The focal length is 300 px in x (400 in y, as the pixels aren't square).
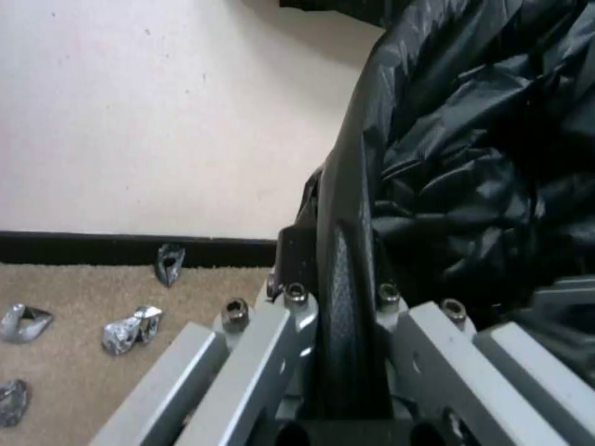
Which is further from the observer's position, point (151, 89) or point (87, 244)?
point (87, 244)

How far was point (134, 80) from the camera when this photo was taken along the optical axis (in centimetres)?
43.6

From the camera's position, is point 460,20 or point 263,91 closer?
point 460,20

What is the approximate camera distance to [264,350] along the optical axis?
3.13 inches

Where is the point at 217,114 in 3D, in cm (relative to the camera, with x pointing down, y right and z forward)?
(-13.3, -12.9, 48.4)

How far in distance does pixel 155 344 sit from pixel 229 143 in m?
0.28

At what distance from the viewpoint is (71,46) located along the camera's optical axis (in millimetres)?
399

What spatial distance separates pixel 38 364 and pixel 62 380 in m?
0.05

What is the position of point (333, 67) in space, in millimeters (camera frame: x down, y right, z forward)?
(-188, 57, 481)

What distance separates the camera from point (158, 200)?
0.54 metres

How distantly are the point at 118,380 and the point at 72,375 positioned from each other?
6.4cm

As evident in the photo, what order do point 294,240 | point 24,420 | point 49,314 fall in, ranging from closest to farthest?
point 294,240 → point 24,420 → point 49,314

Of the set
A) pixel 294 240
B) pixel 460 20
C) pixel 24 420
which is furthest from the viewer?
pixel 24 420

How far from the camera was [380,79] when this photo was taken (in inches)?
5.24

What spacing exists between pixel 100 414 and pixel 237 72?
0.42 meters

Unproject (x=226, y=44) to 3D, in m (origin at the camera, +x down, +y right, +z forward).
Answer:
(-0.196, -0.103, 0.435)

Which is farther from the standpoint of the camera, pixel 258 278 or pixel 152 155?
pixel 258 278

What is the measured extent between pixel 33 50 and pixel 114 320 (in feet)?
1.05

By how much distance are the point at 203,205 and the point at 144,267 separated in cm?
15.5

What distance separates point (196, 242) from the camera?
0.60 m

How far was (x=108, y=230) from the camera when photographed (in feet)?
1.81

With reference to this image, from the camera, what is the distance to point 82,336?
48.5 centimetres

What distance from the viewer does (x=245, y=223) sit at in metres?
0.60
